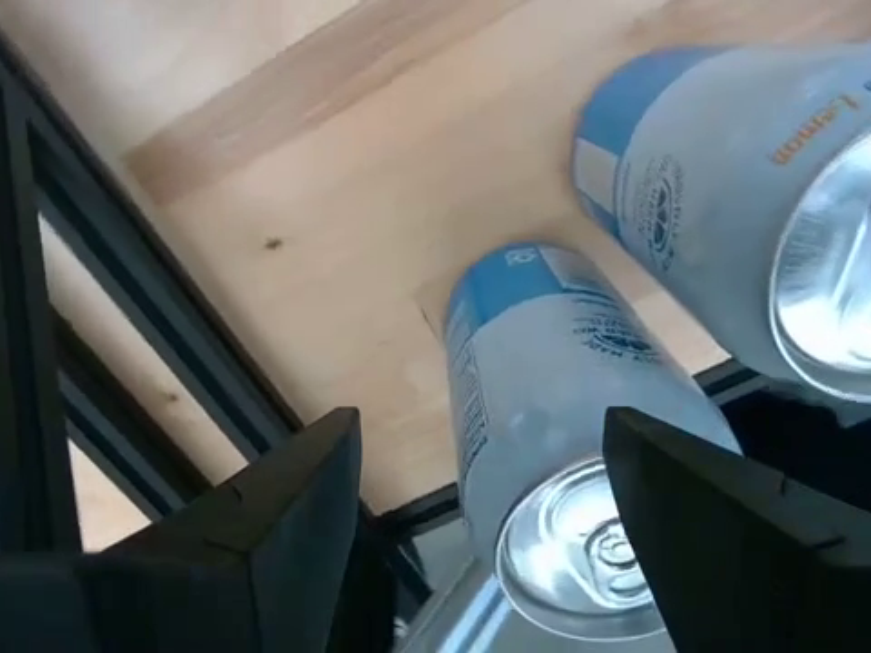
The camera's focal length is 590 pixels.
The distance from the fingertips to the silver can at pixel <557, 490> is 26 millimetres.
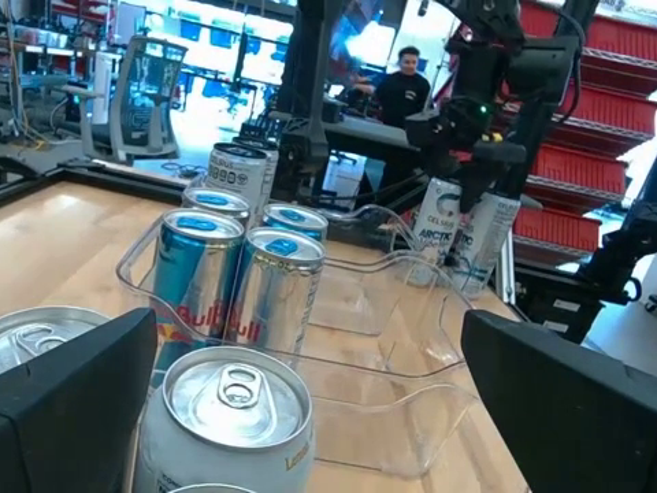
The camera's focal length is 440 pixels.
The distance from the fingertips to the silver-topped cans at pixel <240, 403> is 68 millimetres.
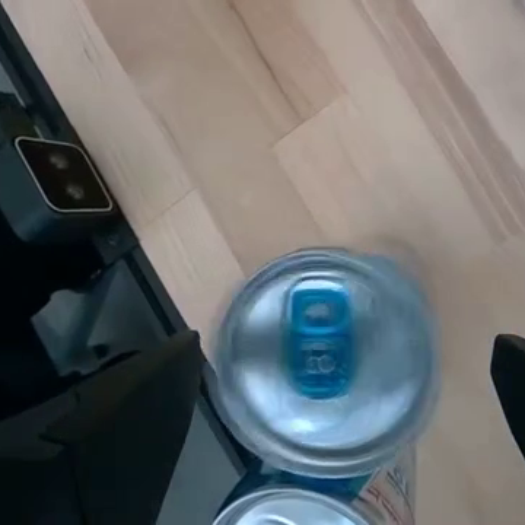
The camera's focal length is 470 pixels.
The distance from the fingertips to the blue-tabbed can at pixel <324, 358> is 15 millimetres.
